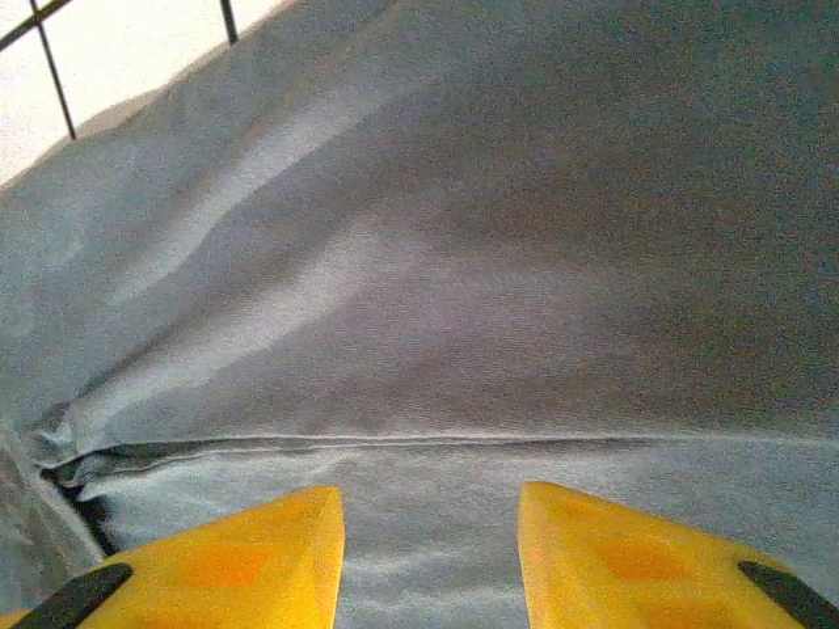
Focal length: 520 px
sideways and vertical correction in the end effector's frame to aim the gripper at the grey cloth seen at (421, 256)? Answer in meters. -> left 0.002 metres, then up 0.025 metres
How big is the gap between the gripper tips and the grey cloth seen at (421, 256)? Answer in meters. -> 0.070 metres
